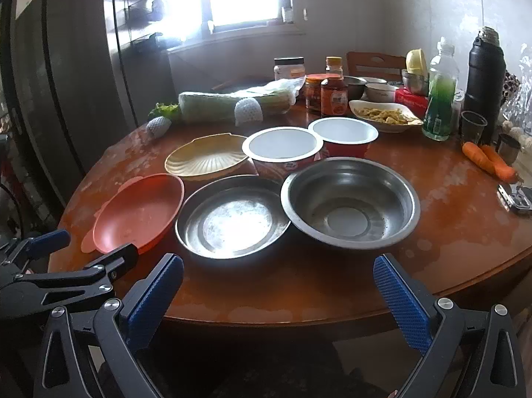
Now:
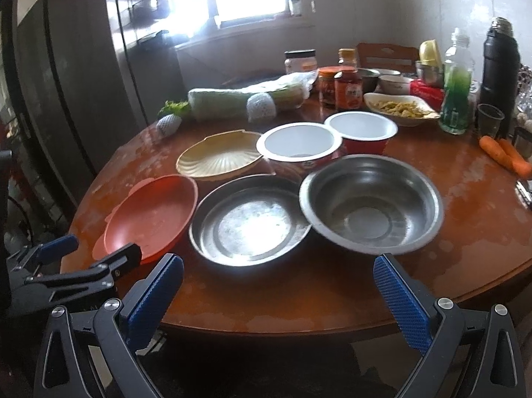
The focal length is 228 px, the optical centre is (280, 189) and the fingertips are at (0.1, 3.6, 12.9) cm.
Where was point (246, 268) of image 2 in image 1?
[228, 262]
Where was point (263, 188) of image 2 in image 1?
[247, 188]
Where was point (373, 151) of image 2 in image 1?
[354, 154]
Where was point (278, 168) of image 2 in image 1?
[262, 168]
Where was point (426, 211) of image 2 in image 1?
[403, 211]
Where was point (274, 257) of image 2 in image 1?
[255, 251]
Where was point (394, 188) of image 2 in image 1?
[373, 189]
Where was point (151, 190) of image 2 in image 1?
[139, 188]
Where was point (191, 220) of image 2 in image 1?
[176, 217]
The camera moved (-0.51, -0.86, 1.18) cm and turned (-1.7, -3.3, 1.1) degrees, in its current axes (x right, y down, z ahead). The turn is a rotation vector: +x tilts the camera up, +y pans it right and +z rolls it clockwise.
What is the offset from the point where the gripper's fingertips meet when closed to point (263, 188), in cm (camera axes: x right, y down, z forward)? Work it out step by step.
In image 1: (247, 188)
Lens distortion: small
Corrected for the turn = (247, 188) rotated by (1.7, 3.3, -1.1) degrees = (260, 182)
Shift in y = 182 - 188 = -6 px, too small to triangulate
Depth by eye ≈ 28.8 cm
Right of the camera = (x - centre x) · depth / focal length = (263 - 280) · 28.8 / 228 = -2.1 cm
Down from the camera = (y - centre y) · depth / focal length = (188 - 189) · 28.8 / 228 = -0.1 cm
Offset = (right, down, depth) - fingertips = (-2.1, -0.1, 28.8) - (0.1, 3.6, 12.9) = (-2.2, -3.7, 15.9) cm
Between the fingers? no
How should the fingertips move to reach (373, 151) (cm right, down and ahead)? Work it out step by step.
In image 1: (354, 154)
Lens distortion: small
Corrected for the turn = (354, 154) rotated by (1.7, 3.3, -1.1) degrees = (368, 145)
Shift in y = 145 - 151 = -6 px, too small to triangulate
Depth by eye ≈ 29.1 cm
Right of the camera ≈ 12.7 cm
Down from the camera ≈ -5.2 cm
Offset = (right, down, depth) - fingertips = (12.7, -5.2, 29.1) - (0.1, 3.6, 12.9) = (12.6, -8.8, 16.2) cm
Between the fingers? no
